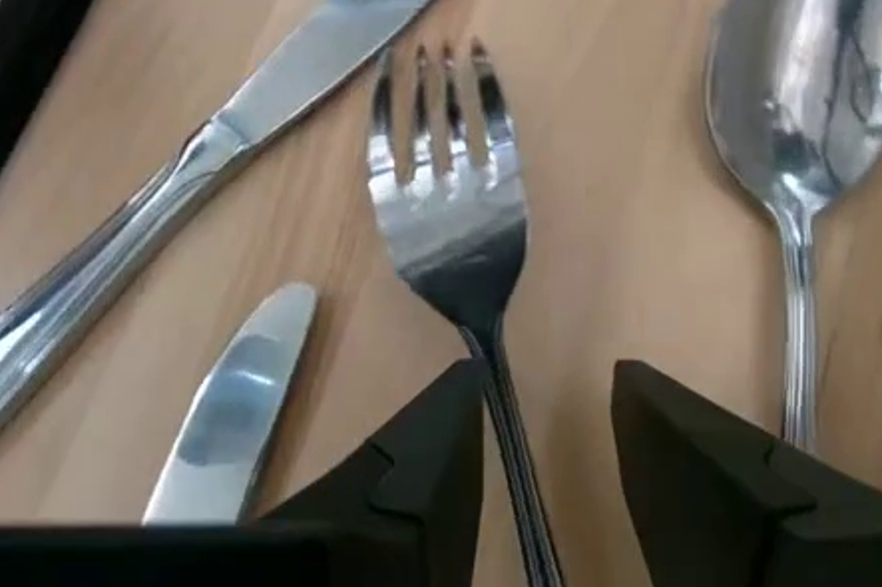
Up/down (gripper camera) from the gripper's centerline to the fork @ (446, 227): up
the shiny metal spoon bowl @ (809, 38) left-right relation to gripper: right
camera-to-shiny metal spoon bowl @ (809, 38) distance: 12.6 centimeters
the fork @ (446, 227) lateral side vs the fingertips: left
